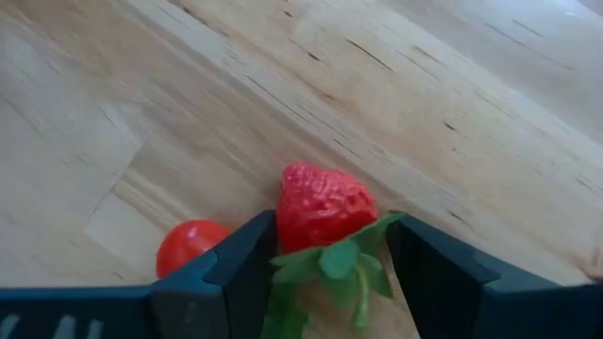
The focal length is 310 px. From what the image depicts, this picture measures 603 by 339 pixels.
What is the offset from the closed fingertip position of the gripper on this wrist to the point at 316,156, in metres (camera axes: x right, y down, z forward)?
(-0.007, -0.024, 0.004)

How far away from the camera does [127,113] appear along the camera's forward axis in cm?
11.3

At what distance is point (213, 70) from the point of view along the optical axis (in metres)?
0.12

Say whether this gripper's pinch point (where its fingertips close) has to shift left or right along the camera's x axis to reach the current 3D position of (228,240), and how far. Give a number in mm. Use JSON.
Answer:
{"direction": "left", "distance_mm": 31}

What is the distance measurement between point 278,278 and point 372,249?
3.2 cm

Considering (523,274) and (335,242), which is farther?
(335,242)

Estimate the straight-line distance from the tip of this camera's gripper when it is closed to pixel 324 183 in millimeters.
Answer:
18

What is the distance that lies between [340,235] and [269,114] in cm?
5.1

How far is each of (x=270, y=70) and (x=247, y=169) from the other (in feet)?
0.13

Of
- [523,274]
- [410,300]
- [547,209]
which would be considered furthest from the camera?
[547,209]

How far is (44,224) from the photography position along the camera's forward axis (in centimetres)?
11.0

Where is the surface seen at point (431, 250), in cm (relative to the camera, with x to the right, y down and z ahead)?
(3.1, 2.0, 7.6)

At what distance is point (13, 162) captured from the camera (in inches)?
4.40

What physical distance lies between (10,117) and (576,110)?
8.37 inches

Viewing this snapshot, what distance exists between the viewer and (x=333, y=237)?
9.6 centimetres

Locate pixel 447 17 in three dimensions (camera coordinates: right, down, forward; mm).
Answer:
(54, -60, 118)

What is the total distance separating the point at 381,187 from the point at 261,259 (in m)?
0.05

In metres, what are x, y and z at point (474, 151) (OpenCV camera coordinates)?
(0.063, -0.007, 0.113)

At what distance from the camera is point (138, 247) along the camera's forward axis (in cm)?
11.0

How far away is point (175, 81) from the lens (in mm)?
115

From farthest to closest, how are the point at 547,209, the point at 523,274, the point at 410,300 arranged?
the point at 547,209, the point at 410,300, the point at 523,274

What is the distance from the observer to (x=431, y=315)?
7.7 centimetres

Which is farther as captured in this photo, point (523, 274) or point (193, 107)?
point (193, 107)

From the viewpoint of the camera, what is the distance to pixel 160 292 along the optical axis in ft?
0.12

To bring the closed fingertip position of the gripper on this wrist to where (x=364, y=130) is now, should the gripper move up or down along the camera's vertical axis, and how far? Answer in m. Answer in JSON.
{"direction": "up", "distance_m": 0.034}

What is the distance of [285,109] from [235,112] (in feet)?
0.06
